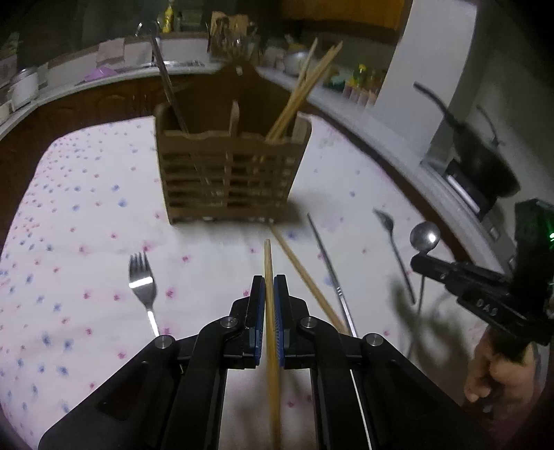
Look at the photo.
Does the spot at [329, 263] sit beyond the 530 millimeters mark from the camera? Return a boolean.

False

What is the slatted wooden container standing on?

It is standing on the white patterned table.

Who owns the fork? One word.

Unknown

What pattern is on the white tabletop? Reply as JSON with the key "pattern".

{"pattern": "small scattered floral print"}

